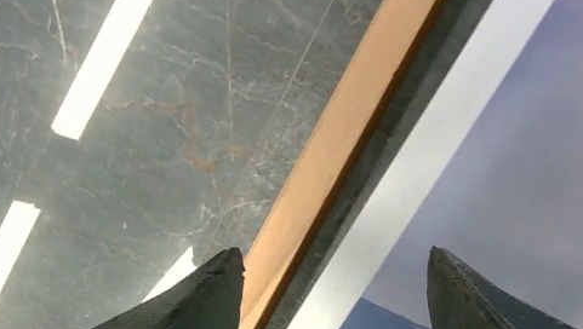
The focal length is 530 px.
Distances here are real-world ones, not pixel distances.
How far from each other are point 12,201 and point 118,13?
3.87 inches

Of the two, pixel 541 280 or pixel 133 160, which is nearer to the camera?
pixel 541 280

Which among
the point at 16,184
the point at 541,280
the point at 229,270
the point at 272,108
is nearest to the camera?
the point at 229,270

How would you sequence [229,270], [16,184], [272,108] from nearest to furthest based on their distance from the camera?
[229,270] < [272,108] < [16,184]

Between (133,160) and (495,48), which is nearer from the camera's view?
(495,48)

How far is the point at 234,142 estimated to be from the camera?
0.704ft

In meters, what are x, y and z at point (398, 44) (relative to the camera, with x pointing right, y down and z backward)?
(0.036, -0.040, -0.174)

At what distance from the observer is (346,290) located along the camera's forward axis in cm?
18.7

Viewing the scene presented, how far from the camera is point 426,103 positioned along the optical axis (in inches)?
7.51

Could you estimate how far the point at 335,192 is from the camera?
0.626ft

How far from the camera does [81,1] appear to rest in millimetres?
237

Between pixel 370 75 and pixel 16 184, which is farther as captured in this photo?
pixel 16 184

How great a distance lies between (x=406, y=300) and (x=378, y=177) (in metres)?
0.045

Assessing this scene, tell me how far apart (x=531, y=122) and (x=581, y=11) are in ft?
0.121

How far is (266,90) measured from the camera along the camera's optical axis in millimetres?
210

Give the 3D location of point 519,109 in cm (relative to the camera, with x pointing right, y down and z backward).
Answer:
(7.4, -1.8, -16.5)

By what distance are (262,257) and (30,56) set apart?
0.472 feet

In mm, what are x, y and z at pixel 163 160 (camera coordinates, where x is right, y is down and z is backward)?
(-53, -1, -225)

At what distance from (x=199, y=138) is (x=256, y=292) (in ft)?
0.224

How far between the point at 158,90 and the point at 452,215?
131mm

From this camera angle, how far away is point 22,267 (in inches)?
9.72

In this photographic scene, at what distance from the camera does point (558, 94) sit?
160 millimetres

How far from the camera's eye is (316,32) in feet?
0.670
